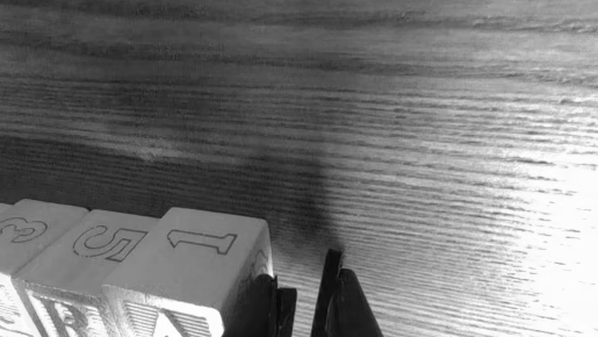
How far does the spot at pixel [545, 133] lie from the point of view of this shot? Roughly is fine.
Approximately 7 cm
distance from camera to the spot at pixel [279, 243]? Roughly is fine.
Approximately 10 cm
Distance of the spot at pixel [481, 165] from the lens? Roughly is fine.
Approximately 8 cm
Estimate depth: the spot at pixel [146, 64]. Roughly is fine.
Approximately 9 cm
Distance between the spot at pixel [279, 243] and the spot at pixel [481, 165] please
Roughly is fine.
Approximately 5 cm
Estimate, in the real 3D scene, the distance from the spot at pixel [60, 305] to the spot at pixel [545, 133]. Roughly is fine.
Approximately 12 cm
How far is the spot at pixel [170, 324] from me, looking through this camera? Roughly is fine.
Approximately 8 cm
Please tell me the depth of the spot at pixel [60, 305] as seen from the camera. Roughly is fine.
Approximately 9 cm
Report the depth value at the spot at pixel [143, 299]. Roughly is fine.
Approximately 8 cm
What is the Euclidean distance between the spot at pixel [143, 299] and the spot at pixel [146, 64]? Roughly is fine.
Approximately 5 cm
